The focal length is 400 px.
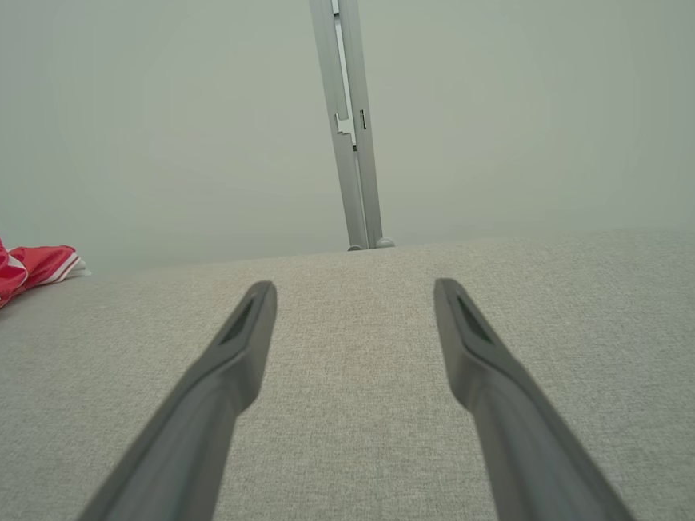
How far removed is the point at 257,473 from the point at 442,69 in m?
0.679

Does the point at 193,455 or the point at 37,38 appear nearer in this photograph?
the point at 193,455

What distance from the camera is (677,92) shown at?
66.2 centimetres

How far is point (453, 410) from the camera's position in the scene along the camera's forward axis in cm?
25.6

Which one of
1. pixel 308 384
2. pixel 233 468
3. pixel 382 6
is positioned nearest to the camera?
pixel 233 468

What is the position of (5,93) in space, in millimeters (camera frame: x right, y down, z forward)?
(-683, -336, 753)

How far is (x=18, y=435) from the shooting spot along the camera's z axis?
288 mm

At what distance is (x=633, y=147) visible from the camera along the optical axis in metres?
0.708

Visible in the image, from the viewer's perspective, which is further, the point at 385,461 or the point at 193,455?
the point at 385,461

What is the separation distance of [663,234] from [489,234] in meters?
0.363

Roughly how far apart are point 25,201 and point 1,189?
61 mm

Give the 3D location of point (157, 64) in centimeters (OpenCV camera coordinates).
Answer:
(-34.7, -36.0, 71.1)

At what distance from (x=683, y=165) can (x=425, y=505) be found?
81.8 centimetres

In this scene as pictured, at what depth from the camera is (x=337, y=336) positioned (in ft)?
1.098

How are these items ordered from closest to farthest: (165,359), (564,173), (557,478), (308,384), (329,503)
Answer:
(557,478), (329,503), (308,384), (165,359), (564,173)

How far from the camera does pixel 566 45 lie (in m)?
0.650

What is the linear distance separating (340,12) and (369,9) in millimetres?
50

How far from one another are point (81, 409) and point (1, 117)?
80.4 centimetres

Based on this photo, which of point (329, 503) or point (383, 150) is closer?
point (329, 503)

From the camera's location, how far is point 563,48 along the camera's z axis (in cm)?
65.2

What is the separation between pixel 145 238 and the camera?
2.861ft

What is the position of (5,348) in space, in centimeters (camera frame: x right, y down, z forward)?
(-36.2, 9.4, 40.2)

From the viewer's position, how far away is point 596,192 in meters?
0.749
